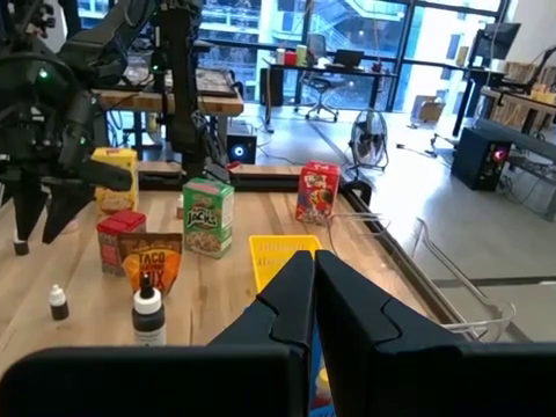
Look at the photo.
(1) Depth ordering question: pixel (475, 55) in front of pixel (394, 105) relative to the camera? Return a boolean.
Solution: True
(2) So how far away from us is pixel (30, 211) in this picture in metres? Round it.
Solution: 0.5 m, roughly.
(3) At what distance from the camera does pixel (270, 39) appear in metres? Round it.
Solution: Maybe 4.0 m.
